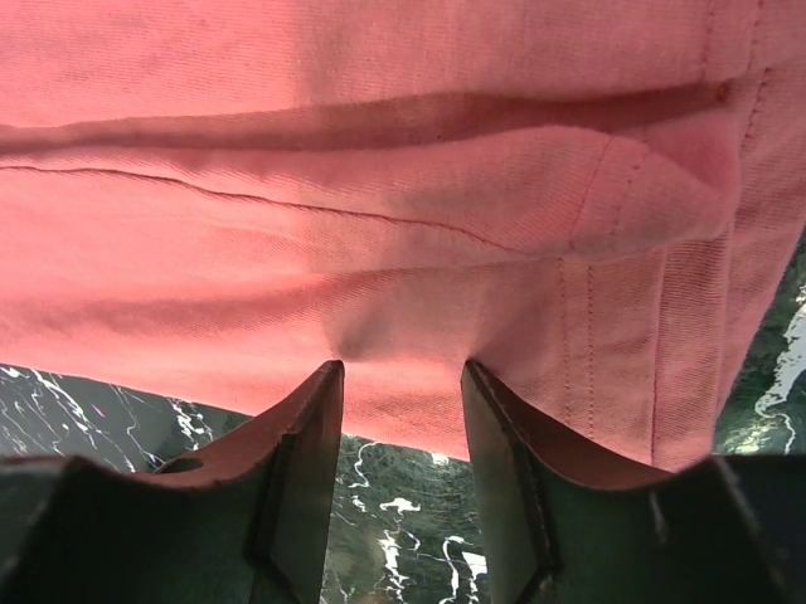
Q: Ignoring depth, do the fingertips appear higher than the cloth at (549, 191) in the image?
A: no
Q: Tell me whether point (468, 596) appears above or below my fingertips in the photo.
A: below
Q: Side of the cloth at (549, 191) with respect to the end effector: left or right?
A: right
